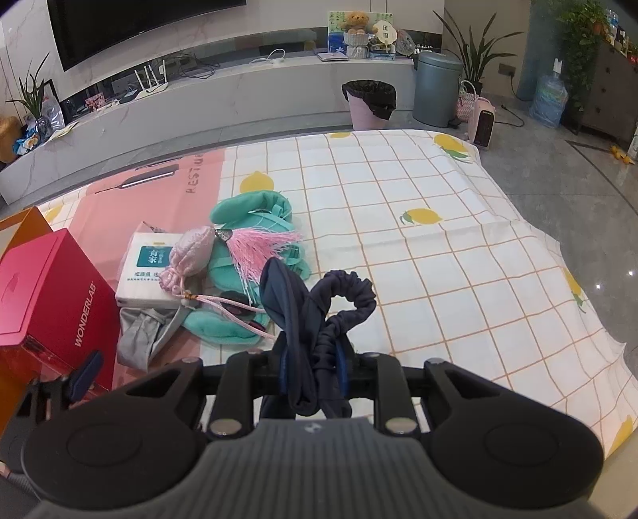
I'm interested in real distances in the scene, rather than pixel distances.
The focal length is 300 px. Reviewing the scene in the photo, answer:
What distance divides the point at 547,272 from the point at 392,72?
59.50 inches

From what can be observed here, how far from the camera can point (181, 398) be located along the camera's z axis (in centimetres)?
6.9

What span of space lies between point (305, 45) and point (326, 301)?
72.35 inches

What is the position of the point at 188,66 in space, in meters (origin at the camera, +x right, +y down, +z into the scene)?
(-0.740, -1.188, 1.359)

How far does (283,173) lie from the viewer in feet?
1.352

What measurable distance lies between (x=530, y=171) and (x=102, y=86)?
2.549 m

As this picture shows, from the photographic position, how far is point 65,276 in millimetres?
190

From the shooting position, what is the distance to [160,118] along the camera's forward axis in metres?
1.362

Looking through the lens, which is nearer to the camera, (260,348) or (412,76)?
(260,348)

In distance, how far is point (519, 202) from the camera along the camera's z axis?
101.5cm

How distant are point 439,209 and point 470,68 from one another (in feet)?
5.680

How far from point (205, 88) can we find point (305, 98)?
543 millimetres

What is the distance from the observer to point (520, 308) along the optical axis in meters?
0.254

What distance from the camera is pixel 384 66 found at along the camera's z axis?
1.309 meters

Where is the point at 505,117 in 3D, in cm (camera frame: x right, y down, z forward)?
(132.0, -104.6, 156.5)

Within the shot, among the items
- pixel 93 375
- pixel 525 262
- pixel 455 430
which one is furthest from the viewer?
pixel 525 262

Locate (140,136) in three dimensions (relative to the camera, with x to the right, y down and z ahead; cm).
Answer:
(-101.5, -76.9, 141.4)

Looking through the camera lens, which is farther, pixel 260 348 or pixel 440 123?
pixel 440 123

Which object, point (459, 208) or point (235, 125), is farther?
point (235, 125)

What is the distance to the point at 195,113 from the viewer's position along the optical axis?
139.5 cm

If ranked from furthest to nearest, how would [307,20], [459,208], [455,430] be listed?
[307,20] > [459,208] > [455,430]

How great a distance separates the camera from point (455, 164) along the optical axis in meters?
0.414
